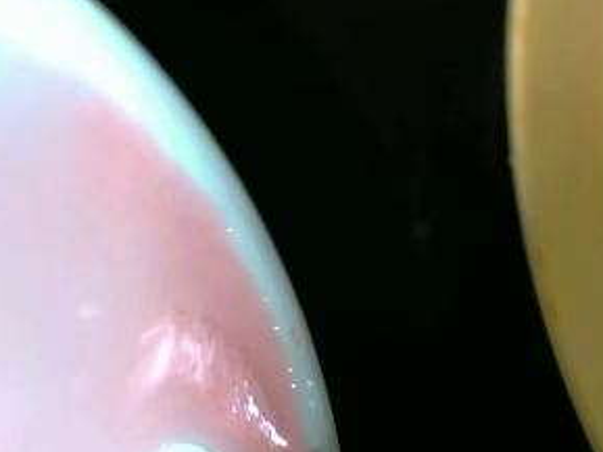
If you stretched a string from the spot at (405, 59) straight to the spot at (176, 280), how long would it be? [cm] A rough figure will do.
5 cm
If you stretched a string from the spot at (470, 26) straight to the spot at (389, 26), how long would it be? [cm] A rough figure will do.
1 cm
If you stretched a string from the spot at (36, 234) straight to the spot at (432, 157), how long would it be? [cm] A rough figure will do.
6 cm
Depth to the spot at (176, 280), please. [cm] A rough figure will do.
10 cm
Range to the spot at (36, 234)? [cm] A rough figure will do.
11 cm
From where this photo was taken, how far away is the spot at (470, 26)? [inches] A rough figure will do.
3 in
